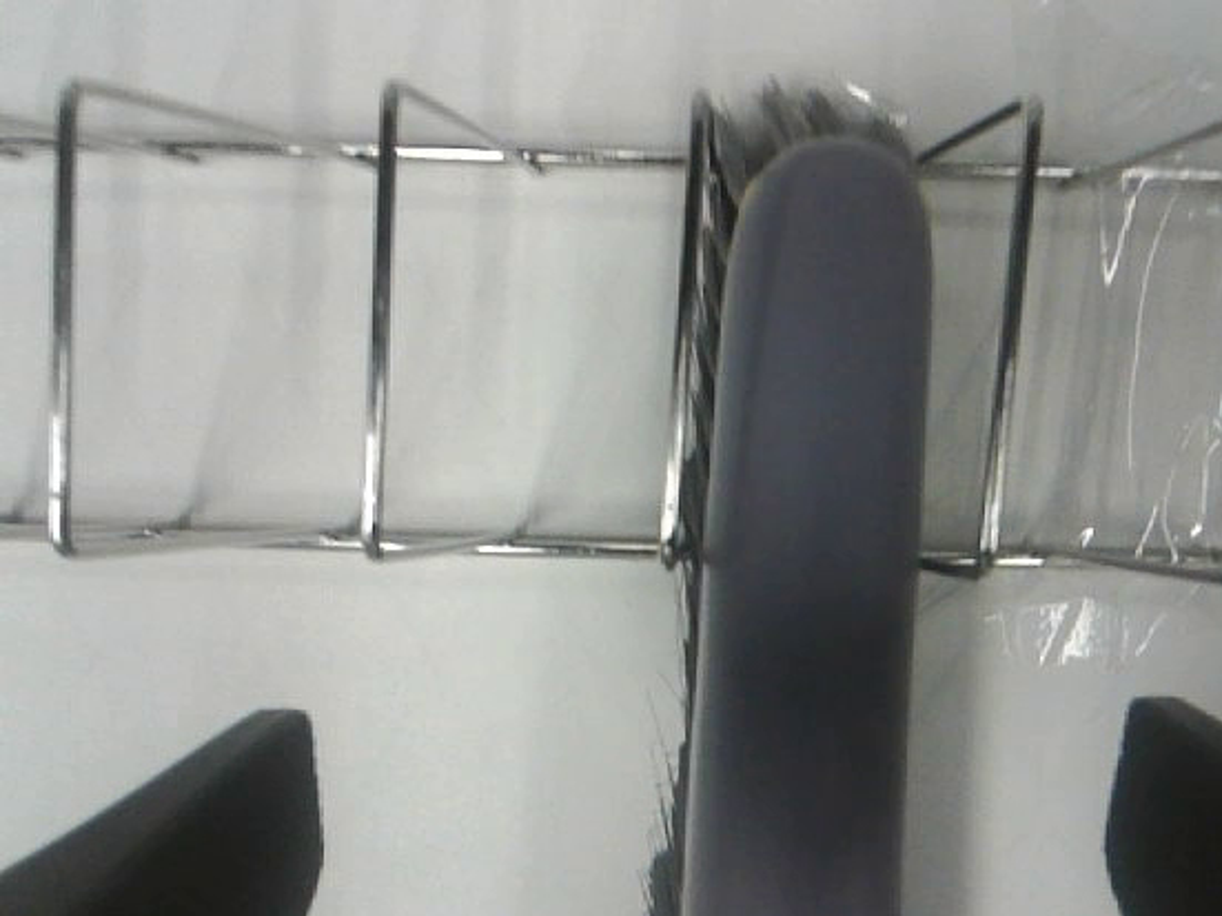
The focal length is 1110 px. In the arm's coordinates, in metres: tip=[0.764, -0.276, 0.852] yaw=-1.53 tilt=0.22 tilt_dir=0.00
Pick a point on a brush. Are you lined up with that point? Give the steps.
Brush: at (799, 557)
Going straight down, the gripper lands at: (706, 718)
Gap right in the picture ≈ 0.012 m
Gap up in the picture ≈ 0.021 m
Picture right, in the arm's axes = (cos(yaw), sin(yaw)) = (cos(-1.53), sin(-1.53)) = (0.041, -0.999)
Picture up, in the arm's axes = (-sin(yaw), cos(yaw)) = (0.999, 0.041)
Move = gap right × picture right + gap up × picture up = 0.012 × (0.041, -0.999) + 0.021 × (0.999, 0.041) = (0.021, -0.011) m
New position = tip + move = (0.764, -0.276) + (0.021, -0.011) = (0.785, -0.287) m
Length of the move = √(0.021² + (-0.011)²) = 0.024 m
Lined up (within 0.02 m)? 0.024 ≥ 0.02, so no
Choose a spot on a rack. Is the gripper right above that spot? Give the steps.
Rack: at (380, 311)
Going straight down, the gripper lands at: (706, 718)
Gap right in the picture ≈ -0.069 m
Gap up in the picture ≈ 0.052 m
Picture right, in the arm's axes = (cos(yaw), sin(yaw)) = (cos(-1.53), sin(-1.53)) = (0.041, -0.999)
Picture up, in the arm's axes = (-sin(yaw), cos(yaw)) = (0.999, 0.041)
Move = gap right × picture right + gap up × picture up = -0.069 × (0.041, -0.999) + 0.052 × (0.999, 0.041) = (0.049, 0.071) m
New position = tip + move = (0.764, -0.276) + (0.049, 0.071) = (0.813, -0.205) m
Length of the move = √(0.049² + 0.071²) = 0.086 m
Lined up (within 0.02 m)? 0.086 ≥ 0.02, so no
